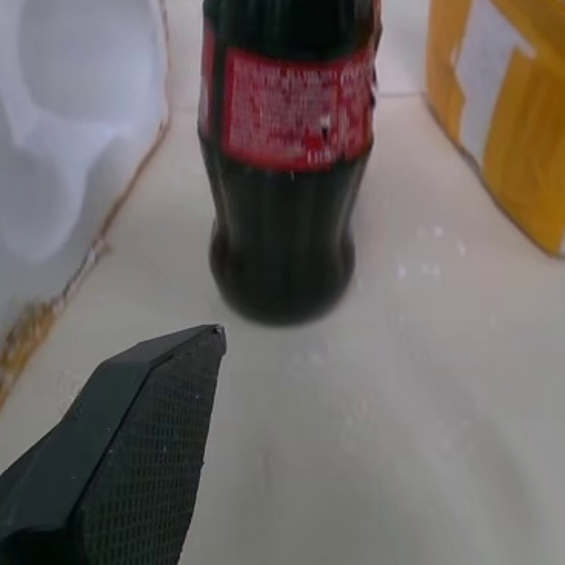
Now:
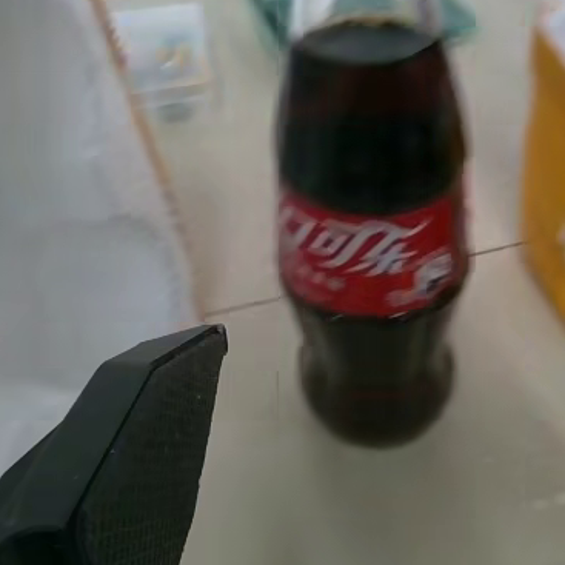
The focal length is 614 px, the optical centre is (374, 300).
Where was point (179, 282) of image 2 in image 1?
[157, 62]
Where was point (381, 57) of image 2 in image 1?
out of view
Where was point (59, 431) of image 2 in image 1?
on the gripper
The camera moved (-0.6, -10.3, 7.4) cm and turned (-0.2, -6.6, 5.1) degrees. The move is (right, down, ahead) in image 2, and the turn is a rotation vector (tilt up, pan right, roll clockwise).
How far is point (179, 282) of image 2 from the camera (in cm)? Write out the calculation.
In image 1: (157, 62)
Lens distortion: small
Without the rotation = (157, 62) rotated by (0.2, 6.6, -5.1) degrees = (214, 84)
Shift in y = 84 - 282 = -198 px
Pixels from centre = 84 - 300 = -216 px
Depth = (focal length · move down - pixels from centre · move ahead) / shift = (614 · (-10.3) - (-216) · 7.4) / (-198) = (-6324.2 - (-1598.4)) / (-198) = -4725.8 / (-198) = 23.9 cm
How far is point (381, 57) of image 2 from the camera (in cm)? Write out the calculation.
In image 1: out of view, so can't triangulate
Depth ≈ 13.3 cm
